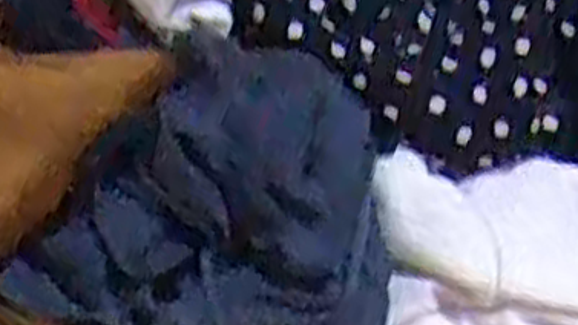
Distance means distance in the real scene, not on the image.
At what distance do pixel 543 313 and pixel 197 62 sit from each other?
0.827 feet

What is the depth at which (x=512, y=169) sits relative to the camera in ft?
2.451

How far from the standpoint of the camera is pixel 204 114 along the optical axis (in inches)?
26.29

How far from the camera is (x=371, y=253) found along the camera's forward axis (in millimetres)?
695

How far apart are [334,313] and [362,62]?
163 mm

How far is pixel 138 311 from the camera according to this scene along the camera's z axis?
0.633 meters

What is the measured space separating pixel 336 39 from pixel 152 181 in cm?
16.5

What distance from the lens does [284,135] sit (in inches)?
27.08

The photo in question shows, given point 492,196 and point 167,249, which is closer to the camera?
point 167,249

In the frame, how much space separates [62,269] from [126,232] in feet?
0.138

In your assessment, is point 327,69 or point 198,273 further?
point 327,69

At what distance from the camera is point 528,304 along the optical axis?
678 millimetres

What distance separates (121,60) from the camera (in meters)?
0.655

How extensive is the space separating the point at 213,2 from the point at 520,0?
260 millimetres

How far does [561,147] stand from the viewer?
76.1 centimetres

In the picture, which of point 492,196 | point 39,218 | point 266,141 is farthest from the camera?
point 492,196

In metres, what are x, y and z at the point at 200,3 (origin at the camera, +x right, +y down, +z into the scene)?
(-0.056, -0.100, 0.728)

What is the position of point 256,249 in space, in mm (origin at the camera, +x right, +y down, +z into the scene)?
(-19, 50, 666)

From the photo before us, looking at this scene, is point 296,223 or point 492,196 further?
point 492,196

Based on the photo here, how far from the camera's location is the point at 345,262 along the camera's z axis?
683mm

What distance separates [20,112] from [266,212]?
152 mm

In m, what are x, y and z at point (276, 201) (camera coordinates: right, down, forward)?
(-0.007, 0.023, 0.675)

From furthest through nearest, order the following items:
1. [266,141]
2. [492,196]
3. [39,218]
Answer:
[492,196] → [266,141] → [39,218]
